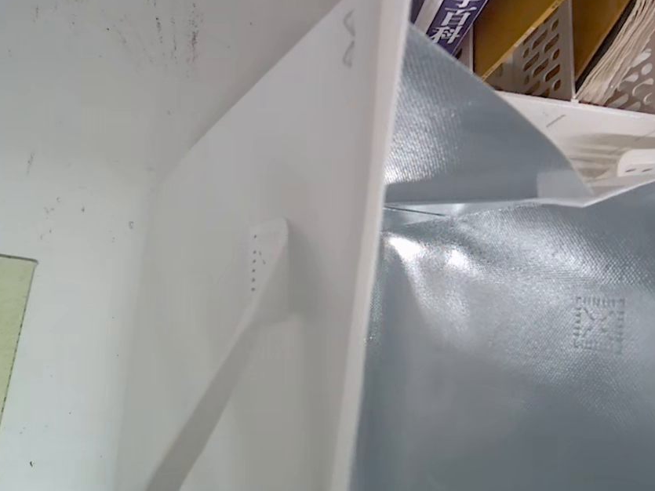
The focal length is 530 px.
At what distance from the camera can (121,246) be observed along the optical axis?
39.9 cm

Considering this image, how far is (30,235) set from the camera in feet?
1.275

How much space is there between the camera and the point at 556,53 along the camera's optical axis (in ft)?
1.336

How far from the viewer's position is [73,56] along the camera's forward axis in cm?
41.3

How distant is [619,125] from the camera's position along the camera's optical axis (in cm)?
39.1

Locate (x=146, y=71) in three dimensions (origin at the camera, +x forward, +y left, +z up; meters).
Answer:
(0.422, 0.147, 0.132)

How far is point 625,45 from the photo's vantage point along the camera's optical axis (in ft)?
1.038

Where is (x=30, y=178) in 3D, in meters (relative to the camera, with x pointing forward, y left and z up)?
(0.394, 0.224, 0.048)

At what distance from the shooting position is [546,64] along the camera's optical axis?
423mm

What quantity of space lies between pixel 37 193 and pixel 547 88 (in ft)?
1.318

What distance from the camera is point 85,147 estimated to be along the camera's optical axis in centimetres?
40.4

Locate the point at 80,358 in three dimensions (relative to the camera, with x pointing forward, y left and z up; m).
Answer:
(0.383, 0.178, -0.075)

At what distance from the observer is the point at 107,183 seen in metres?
0.403
